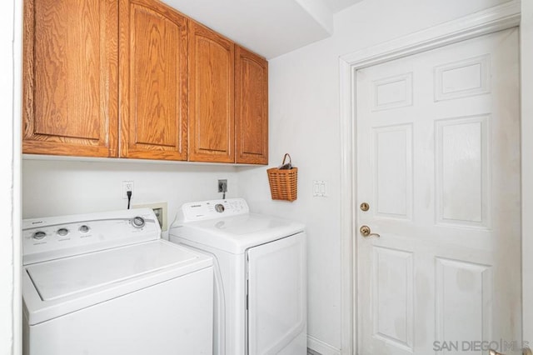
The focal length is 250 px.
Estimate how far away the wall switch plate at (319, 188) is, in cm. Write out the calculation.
Edges: (320, 180), (320, 197)
Physical size ~ 12.5 cm
Size in pixels = 197 - 180 = 17 px
Depth = focal length * physical size / size in pixels = 250 * 12.5 / 17 = 183.8 cm
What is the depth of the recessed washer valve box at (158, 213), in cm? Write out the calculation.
Edges: (131, 207), (167, 207)
Physical size ~ 25.8 cm
Size in pixels = 167 - 131 = 36 px
Depth = focal length * physical size / size in pixels = 250 * 25.8 / 36 = 179.2 cm
